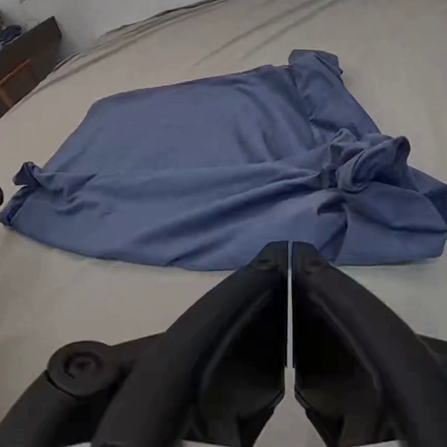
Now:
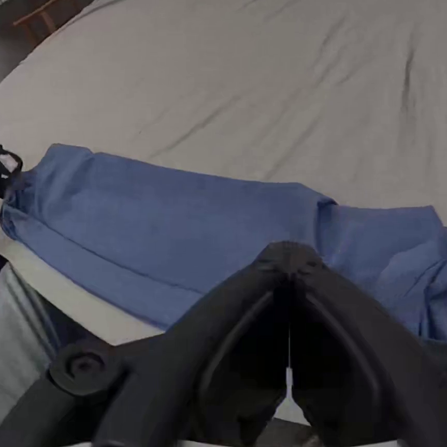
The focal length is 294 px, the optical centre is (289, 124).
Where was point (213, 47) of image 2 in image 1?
[152, 123]
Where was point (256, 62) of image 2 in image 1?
[196, 139]
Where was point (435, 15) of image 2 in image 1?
[403, 50]
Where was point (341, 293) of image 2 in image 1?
on the gripper
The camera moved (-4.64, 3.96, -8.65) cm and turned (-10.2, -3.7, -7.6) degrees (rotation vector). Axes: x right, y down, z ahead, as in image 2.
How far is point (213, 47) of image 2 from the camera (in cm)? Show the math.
Same point in image 1: (152, 123)
Lens distortion: too large to triangulate
Depth ≈ 57.0 cm
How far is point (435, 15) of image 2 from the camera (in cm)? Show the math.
Same point in image 1: (403, 50)
Lens distortion: too large to triangulate
Depth ≈ 54.5 cm
